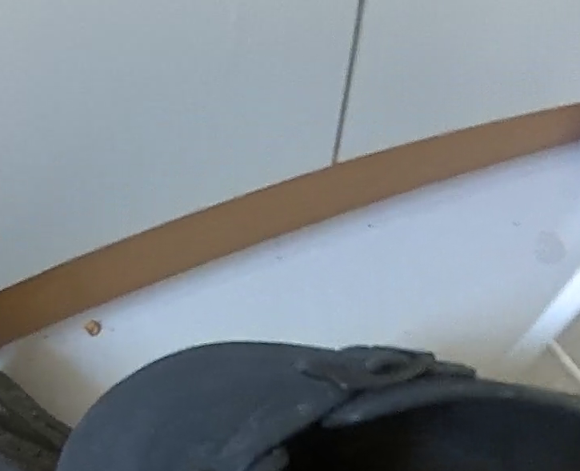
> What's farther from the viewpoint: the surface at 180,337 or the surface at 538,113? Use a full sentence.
Given the surface at 180,337 and the surface at 538,113, the farther one from the lens is the surface at 538,113.
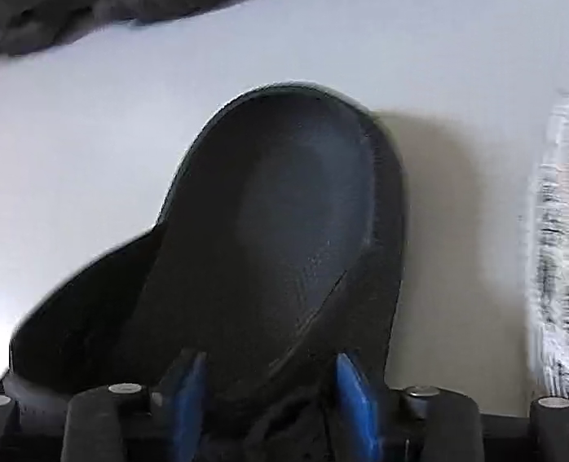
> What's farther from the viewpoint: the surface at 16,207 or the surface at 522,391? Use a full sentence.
Given the surface at 16,207 and the surface at 522,391, the farther one from the lens is the surface at 16,207.
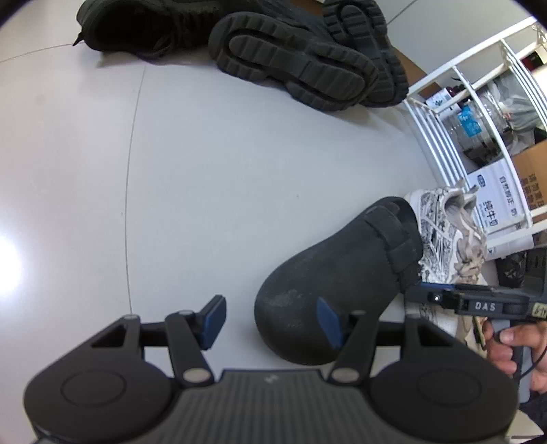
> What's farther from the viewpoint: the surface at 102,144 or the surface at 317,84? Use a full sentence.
Given the surface at 102,144 and the surface at 317,84, the farther one from the lens is the surface at 317,84.
